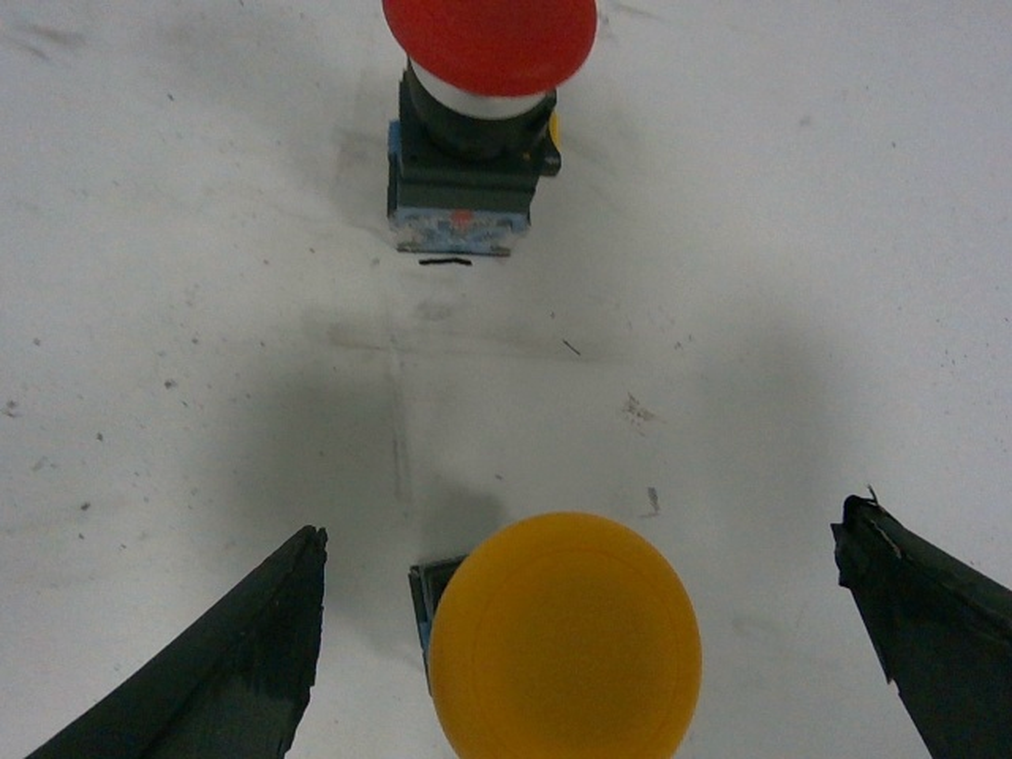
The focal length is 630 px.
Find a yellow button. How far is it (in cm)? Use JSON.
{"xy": [565, 638], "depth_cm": 8.6}
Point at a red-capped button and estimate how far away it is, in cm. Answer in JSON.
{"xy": [481, 113], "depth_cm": 12.6}
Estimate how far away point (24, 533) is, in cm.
14.7
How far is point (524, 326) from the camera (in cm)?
18.2
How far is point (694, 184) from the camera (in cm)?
20.4
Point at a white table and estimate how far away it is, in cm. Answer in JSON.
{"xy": [791, 237], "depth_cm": 20.6}
